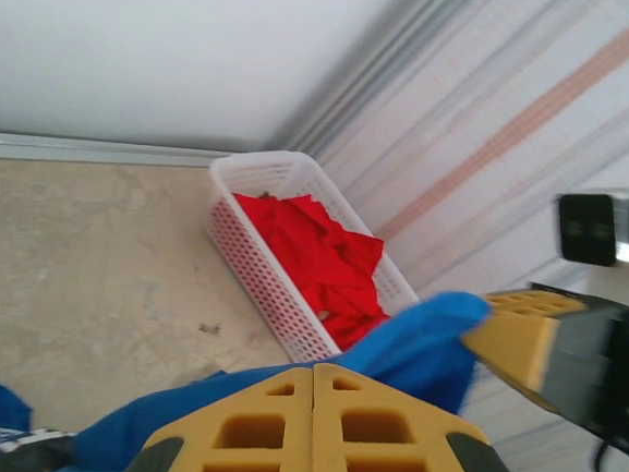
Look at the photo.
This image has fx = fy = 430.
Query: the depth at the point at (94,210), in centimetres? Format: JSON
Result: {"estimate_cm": 52}
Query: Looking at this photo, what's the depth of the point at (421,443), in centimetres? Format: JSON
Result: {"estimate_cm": 6}
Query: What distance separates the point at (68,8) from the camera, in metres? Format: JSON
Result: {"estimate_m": 0.47}
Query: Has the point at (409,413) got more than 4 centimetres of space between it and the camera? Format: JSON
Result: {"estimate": true}
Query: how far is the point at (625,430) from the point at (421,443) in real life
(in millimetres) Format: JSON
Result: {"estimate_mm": 204}
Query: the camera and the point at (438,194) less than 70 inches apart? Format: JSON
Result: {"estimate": true}
